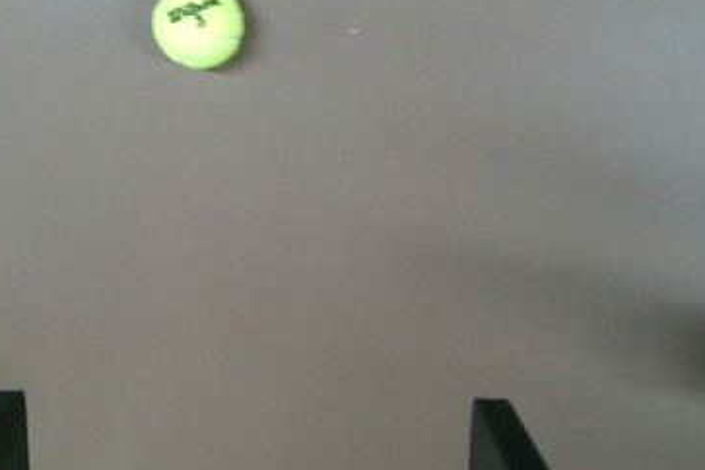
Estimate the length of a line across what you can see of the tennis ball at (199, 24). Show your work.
True span ≈ 6.9 cm
Edge pixels: (152, 24), (243, 24)
Span in the image = 243 − 152 = 91 px
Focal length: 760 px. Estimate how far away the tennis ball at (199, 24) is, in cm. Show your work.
Depth = focal length × true span ÷ span in the image = 760 × 6.9 ÷ 91 = 57.6 cm
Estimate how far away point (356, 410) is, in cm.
67.6
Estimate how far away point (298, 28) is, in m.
0.62
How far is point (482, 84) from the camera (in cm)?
62.0
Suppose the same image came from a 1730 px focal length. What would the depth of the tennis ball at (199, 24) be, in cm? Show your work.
Depth = focal length × true span ÷ span in the image = 1730 × 6.9 ÷ 91 = 131.2 cm
